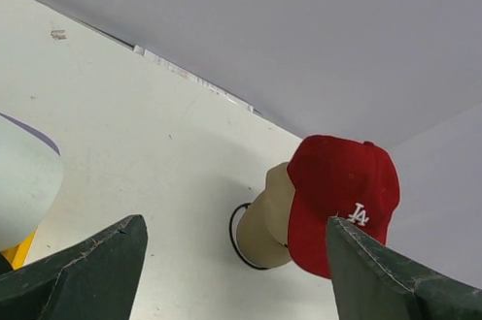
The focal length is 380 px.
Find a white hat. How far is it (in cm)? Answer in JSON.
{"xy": [4, 168], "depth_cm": 43.5}
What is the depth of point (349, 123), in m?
1.03
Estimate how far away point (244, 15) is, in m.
0.74
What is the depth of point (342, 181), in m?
0.55
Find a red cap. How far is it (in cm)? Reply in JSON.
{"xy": [345, 178], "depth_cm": 55.1}
